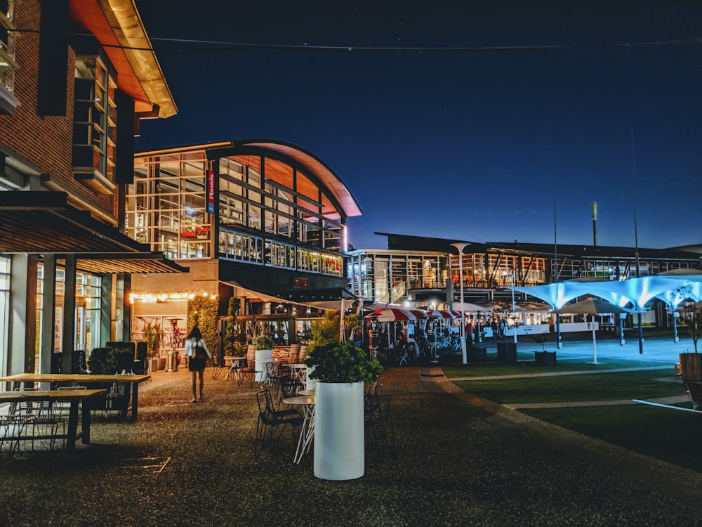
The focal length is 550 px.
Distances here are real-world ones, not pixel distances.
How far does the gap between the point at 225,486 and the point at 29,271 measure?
8264 millimetres

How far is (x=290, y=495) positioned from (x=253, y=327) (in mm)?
18425

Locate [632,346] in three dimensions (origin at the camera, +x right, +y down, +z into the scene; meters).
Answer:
(14.52, 4.30, 28.44)

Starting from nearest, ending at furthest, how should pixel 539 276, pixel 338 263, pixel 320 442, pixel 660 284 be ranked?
1. pixel 320 442
2. pixel 660 284
3. pixel 338 263
4. pixel 539 276

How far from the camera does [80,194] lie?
12992 mm

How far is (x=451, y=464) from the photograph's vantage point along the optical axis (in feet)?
21.9

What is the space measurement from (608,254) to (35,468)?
6012 cm

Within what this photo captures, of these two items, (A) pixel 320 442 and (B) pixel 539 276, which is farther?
(B) pixel 539 276

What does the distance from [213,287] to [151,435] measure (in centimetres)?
1393

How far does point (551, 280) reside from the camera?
52875 millimetres

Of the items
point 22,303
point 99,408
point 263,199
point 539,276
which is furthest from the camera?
point 539,276

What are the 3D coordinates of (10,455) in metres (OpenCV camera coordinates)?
(-4.53, 2.56, 7.34)

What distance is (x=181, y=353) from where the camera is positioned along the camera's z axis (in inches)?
867

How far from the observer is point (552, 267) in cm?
5269

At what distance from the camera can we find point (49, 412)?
27.5ft

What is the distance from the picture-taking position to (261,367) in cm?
1647

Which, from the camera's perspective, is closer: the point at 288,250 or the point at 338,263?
the point at 288,250

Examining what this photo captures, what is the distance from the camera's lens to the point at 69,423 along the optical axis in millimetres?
7449

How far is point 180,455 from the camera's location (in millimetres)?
7242

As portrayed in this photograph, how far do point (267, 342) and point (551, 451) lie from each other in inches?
439

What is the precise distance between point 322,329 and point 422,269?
34038mm

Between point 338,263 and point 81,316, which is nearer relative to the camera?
point 81,316

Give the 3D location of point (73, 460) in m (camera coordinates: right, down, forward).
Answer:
(-3.55, 2.52, 7.05)
